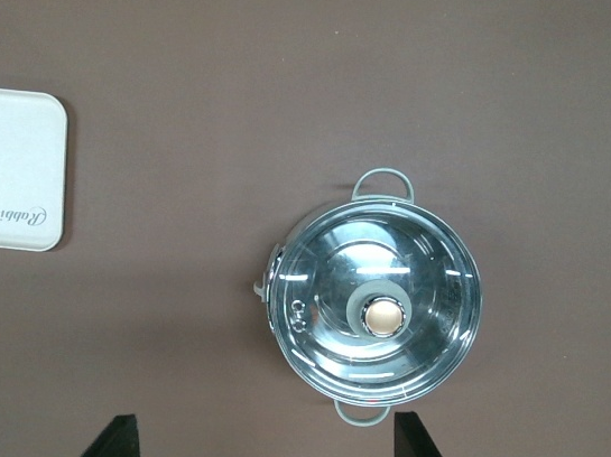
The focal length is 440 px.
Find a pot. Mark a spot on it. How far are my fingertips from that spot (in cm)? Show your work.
Where the fingertips would meet: at (266, 420), depth ~ 16.4 cm
Pot: at (371, 294), depth ~ 45.4 cm
Ahead = object depth - fingertip depth = 45.4 - 16.4 = 29.0 cm
Right of the fingertips ~ 9.0 cm
Down from the fingertips ~ -2.7 cm
Straight-line distance = sqrt(ahead**2 + right**2 + down**2) = sqrt(29.0**2 + 9.0**2 + (-2.7)**2) = 30.5 cm
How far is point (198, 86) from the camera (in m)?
0.597
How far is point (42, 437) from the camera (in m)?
0.665
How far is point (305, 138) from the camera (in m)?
0.604
